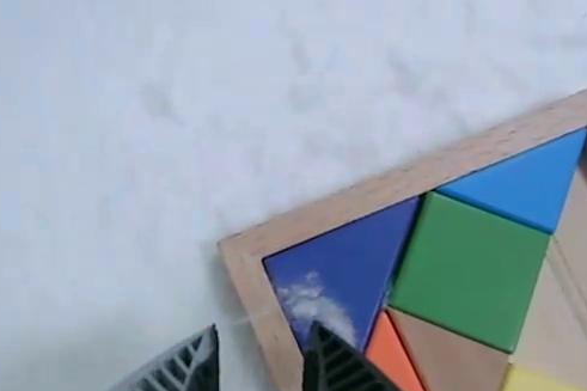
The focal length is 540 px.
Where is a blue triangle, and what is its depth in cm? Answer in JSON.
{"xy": [525, 189], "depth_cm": 15.2}
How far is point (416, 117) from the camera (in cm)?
16.7
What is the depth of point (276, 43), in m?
0.173
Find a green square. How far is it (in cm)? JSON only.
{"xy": [469, 273], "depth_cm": 14.7}
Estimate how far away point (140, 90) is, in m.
0.171
